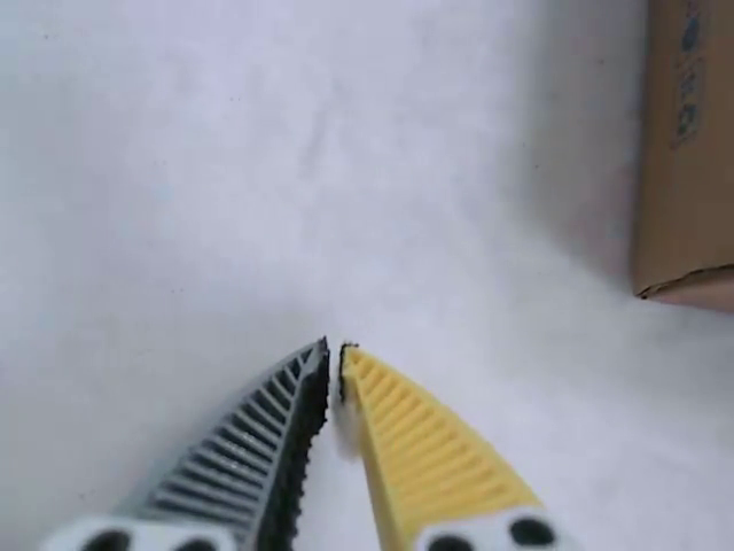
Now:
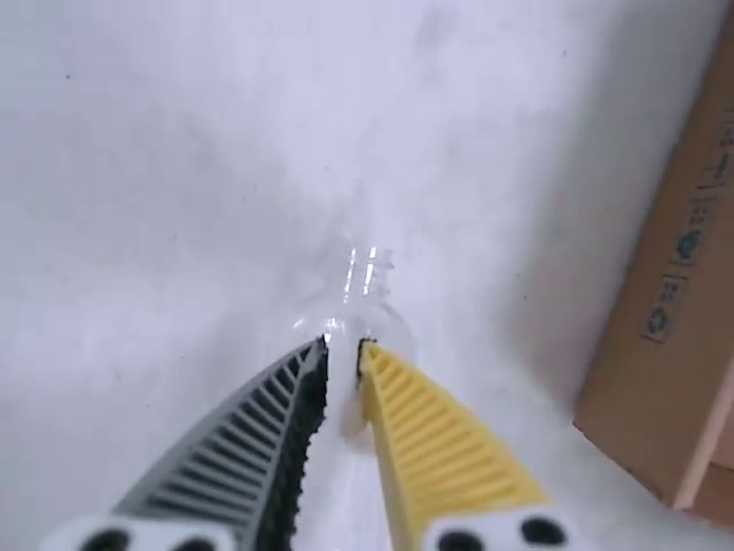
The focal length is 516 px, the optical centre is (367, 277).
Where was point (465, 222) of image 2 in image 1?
[451, 105]
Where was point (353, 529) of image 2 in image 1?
hidden
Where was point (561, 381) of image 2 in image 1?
[605, 250]
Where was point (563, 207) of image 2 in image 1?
[550, 72]
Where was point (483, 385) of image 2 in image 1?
[516, 269]
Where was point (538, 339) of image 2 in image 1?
[564, 208]
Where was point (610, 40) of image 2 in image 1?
out of view
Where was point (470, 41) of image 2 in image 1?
out of view
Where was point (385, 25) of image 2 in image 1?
out of view
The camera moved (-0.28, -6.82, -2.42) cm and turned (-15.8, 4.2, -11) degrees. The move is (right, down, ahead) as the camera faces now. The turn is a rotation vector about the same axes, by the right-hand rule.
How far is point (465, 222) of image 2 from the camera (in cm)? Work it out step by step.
Same point in image 1: (451, 105)
Lens distortion: small
Corrected for the turn = (451, 105) rotated by (15.8, -4.2, 11) degrees = (471, -50)
Parallax in y = -50 - 222 = -272 px
Pixels from centre = -50 - 277 = -327 px
Depth = (focal length * move down - pixels from centre * move ahead) / parallax = (516 * (-6.82) - (-327) * (-2.42)) / (-272) = (-3519.12 - 791.34) / (-272) = -4310.46 / (-272) = 15.8 cm
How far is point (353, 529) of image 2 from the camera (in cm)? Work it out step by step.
Same point in image 1: hidden, so can't triangulate
Depth by eye ~ 16.6 cm
